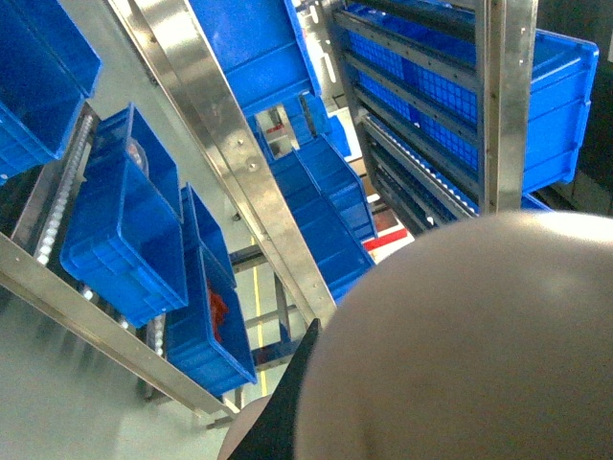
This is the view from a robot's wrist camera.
the point at x=35, y=294 distance to camera: 84.8 centimeters
deeper object, the point at x=9, y=232 vs the point at x=464, y=153: The point at x=464, y=153
deeper object, the point at x=246, y=13 vs the point at x=149, y=271: The point at x=149, y=271
